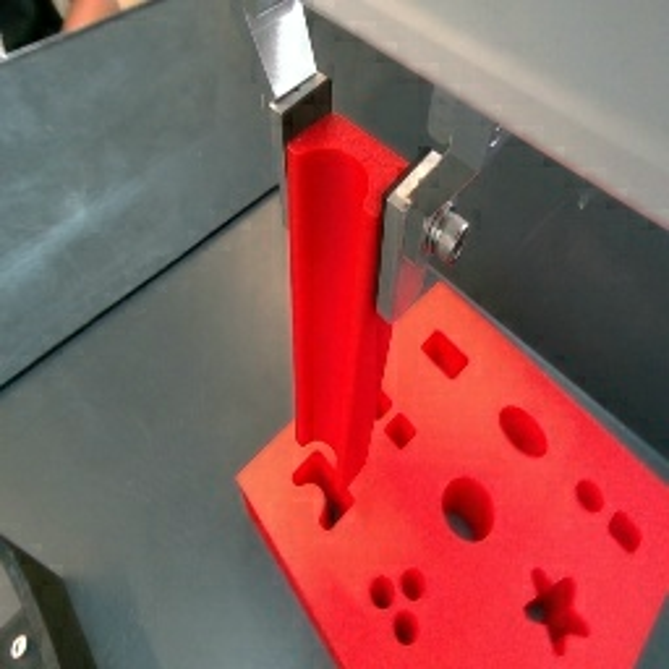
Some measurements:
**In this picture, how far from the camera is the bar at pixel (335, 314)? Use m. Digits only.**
0.156

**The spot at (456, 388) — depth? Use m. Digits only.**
0.326

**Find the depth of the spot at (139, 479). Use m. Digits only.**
0.346

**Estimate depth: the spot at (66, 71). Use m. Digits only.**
0.428

